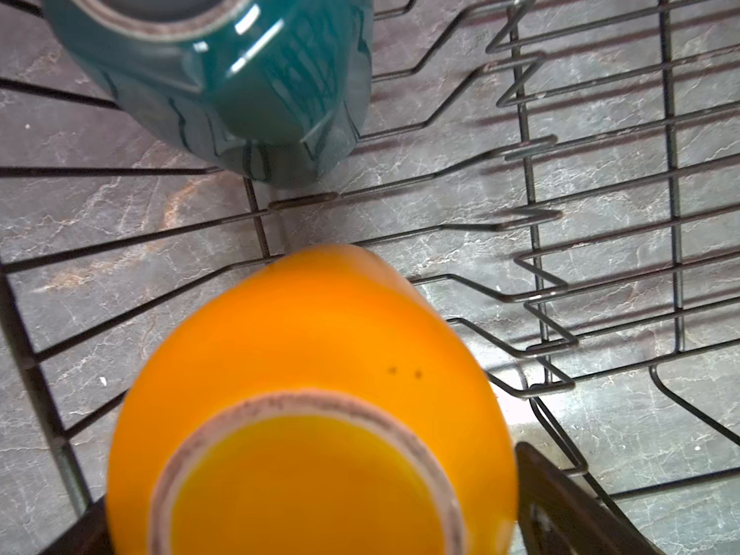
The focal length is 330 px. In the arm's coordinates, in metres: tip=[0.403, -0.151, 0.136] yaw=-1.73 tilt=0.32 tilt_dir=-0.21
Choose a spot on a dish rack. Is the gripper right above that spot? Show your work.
Dish rack: pixel (511, 47)
Where the gripper would land: (341, 327)
Offset right in the picture ≈ 0.097 m
Offset up in the picture ≈ 0.154 m
Picture right, in the arm's axes = (cos(yaw), sin(yaw)) = (cos(-1.73), sin(-1.73)) = (-0.159, -0.987)
Picture up, in the arm's axes = (-sin(yaw), cos(yaw)) = (0.987, -0.159)
Move = offset right × picture right + offset up × picture up = 0.097 × (-0.159, -0.987) + 0.154 × (0.987, -0.159) = (0.137, -0.120) m
Target = tip + move = (0.403, -0.151) + (0.137, -0.120) = (0.540, -0.271) m
Length of the move = √(0.137² + (-0.120)²) = 0.182 m
Lined up (within 0.02 m)? 0.182 ≥ 0.02, so no
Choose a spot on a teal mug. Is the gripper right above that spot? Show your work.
Teal mug: pixel (234, 63)
Where the gripper would land: (341, 327)
Offset right in the picture ≈ -0.022 m
Offset up in the picture ≈ 0.091 m
Picture right, in the arm's axes = (cos(yaw), sin(yaw)) = (cos(-1.73), sin(-1.73)) = (-0.159, -0.987)
Picture up, in the arm's axes = (-sin(yaw), cos(yaw)) = (0.987, -0.159)
Move = offset right × picture right + offset up × picture up = -0.022 × (-0.159, -0.987) + 0.091 × (0.987, -0.159) = (0.093, 0.007) m
Target = tip + move = (0.403, -0.151) + (0.093, 0.007) = (0.496, -0.144) m
Length of the move = √(0.093² + 0.007²) = 0.093 m
Lined up (within 0.02 m)? 0.093 ≥ 0.02, so no
